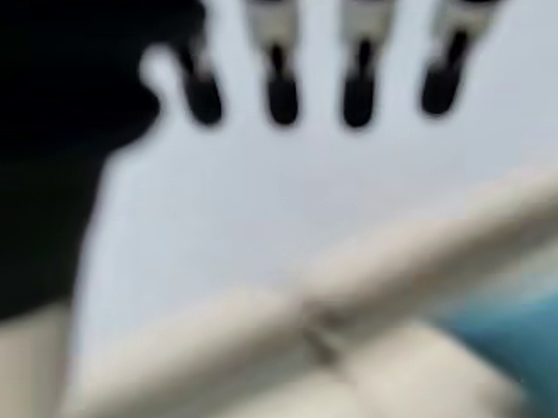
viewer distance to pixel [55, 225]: 9.3 centimeters.
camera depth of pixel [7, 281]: 9.6 centimeters.
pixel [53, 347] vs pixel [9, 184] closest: Pixel [9, 184].
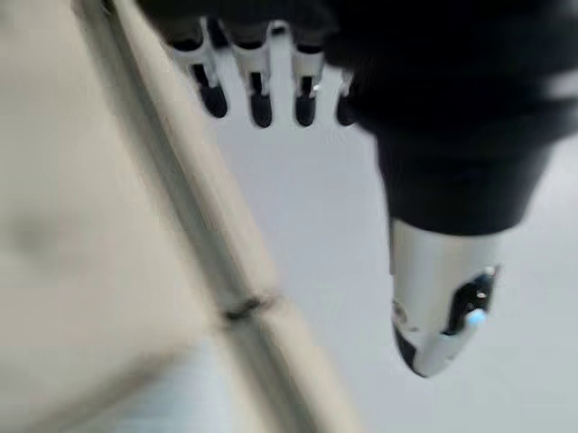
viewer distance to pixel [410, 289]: 9.4 centimeters.
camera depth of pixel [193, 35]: 11.4 centimeters.
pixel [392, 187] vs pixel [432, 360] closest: Pixel [392, 187].
